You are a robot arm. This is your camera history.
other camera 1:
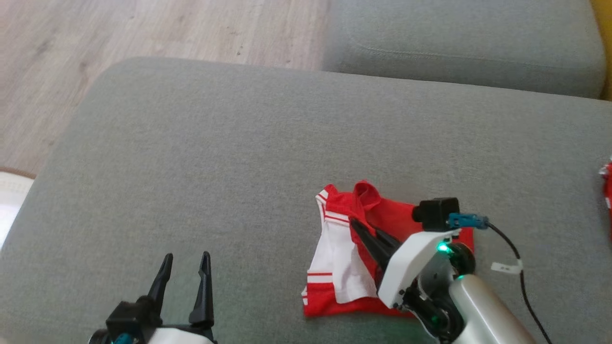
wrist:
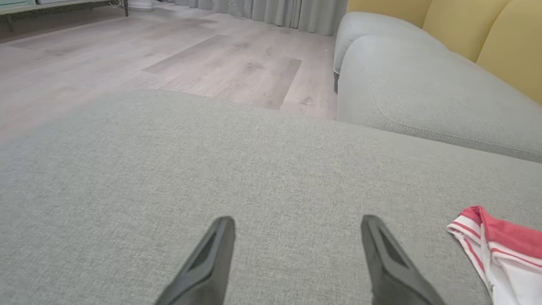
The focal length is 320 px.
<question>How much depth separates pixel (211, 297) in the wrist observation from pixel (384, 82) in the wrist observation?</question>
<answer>0.74 m</answer>
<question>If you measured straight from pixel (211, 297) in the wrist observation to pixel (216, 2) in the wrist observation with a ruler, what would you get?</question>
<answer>4.10 m</answer>
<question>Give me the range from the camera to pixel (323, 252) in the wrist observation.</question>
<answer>0.23 m</answer>
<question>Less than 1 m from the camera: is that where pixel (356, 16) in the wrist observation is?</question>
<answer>no</answer>
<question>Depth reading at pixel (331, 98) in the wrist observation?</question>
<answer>1.79 m</answer>
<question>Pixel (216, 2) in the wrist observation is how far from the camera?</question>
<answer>3.78 m</answer>
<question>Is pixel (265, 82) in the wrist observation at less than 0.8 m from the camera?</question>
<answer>no</answer>
